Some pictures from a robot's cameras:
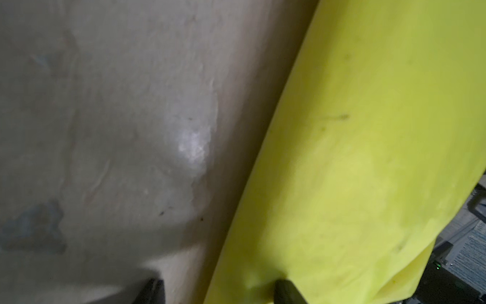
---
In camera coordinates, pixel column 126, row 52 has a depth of 2.2 inches.
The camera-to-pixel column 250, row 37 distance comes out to 2.7 inches.
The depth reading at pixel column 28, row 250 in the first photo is 2.3 inches.
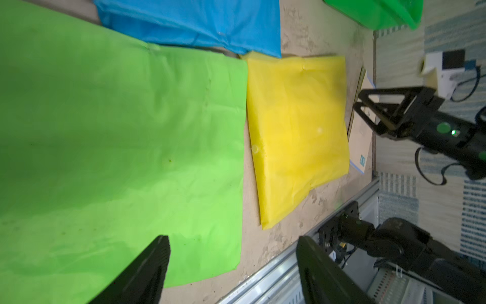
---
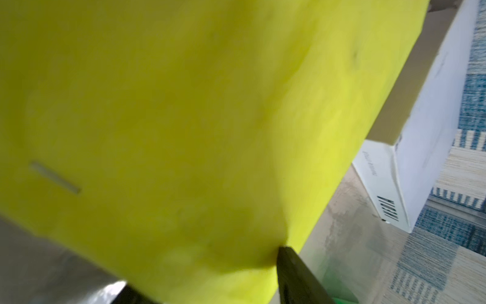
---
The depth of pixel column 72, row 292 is 2.7 inches.
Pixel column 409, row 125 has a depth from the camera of 6.4 inches.
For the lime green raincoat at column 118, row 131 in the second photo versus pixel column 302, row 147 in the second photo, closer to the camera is the lime green raincoat at column 118, row 131 in the second photo.
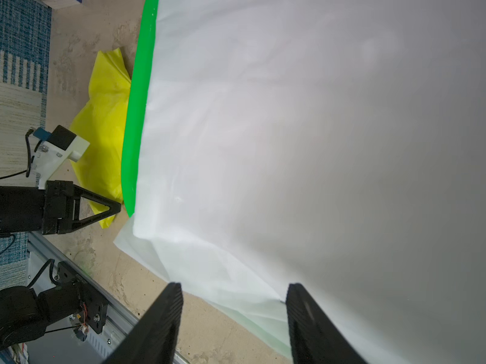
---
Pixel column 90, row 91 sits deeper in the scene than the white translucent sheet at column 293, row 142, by 9.9 inches.
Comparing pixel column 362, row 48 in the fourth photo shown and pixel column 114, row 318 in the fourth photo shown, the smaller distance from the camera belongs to pixel column 362, row 48 in the fourth photo shown.
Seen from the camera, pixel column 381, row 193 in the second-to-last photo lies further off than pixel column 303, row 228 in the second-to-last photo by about 4.8 inches.
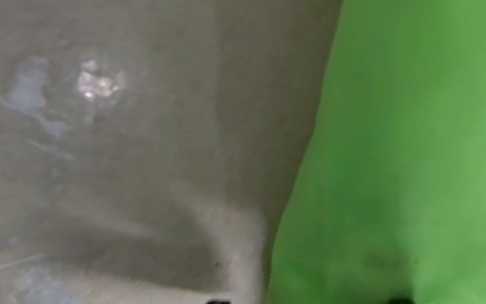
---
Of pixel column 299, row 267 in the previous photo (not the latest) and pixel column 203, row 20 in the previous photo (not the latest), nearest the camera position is pixel column 299, row 267 in the previous photo (not the latest).
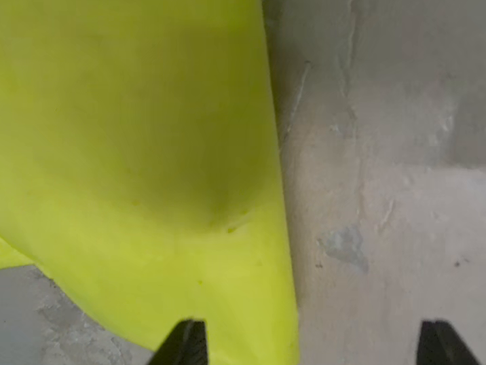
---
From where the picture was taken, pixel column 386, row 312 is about 6.2 inches away.
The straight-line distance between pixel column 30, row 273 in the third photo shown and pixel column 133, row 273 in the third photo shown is 1.2 inches.
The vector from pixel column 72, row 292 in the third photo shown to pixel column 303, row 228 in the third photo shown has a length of 4.0 inches.
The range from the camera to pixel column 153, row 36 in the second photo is 6.5 inches.
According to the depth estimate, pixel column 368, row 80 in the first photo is 3.0 inches from the camera.
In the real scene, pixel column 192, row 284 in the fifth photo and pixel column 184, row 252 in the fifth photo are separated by 0.4 inches, point to point.
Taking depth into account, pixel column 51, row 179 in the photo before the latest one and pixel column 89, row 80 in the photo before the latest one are 0.9 inches apart.
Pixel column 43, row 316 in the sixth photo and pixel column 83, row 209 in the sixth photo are 6.8 inches apart.
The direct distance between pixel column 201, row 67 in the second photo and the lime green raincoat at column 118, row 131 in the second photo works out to 4.1 inches.
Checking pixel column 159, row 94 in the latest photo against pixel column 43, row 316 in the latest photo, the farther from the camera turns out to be pixel column 43, row 316 in the latest photo.
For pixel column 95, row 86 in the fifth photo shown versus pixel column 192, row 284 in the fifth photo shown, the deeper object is pixel column 192, row 284 in the fifth photo shown.
